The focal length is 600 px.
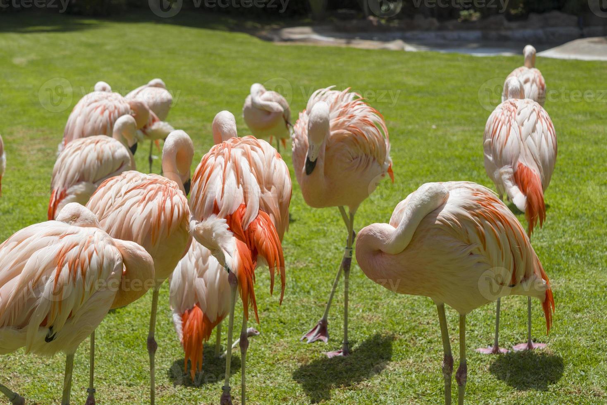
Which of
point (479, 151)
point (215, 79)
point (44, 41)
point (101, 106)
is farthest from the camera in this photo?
point (44, 41)

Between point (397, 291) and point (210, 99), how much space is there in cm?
946

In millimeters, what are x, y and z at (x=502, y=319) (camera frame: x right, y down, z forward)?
(1504, 884, 4523)

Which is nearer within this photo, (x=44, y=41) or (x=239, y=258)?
(x=239, y=258)

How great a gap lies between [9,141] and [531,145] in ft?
26.5

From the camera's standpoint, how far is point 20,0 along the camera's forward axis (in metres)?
24.4

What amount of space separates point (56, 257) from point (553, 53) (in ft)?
54.1

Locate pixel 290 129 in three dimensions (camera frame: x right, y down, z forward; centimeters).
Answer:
(-17, -96, 783)

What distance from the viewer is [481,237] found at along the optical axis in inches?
122

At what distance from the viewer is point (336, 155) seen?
14.4 ft

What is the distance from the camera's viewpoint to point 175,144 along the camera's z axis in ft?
13.5

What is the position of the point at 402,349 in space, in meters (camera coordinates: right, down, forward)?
(0.70, 1.03, 4.21)

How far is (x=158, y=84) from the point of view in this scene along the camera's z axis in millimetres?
8484

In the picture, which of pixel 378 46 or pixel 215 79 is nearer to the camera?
pixel 215 79

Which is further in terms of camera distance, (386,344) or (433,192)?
(386,344)

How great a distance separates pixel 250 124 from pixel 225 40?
12902mm

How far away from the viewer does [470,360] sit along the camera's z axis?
13.3 ft

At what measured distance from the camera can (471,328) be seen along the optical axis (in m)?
4.43

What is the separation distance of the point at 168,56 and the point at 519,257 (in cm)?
1482

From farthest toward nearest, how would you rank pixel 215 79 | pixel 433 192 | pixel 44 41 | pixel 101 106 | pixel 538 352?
pixel 44 41 → pixel 215 79 → pixel 101 106 → pixel 538 352 → pixel 433 192

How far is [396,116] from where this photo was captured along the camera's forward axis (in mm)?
10539

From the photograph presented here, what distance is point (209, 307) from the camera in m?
3.96

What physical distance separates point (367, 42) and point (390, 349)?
15863 millimetres
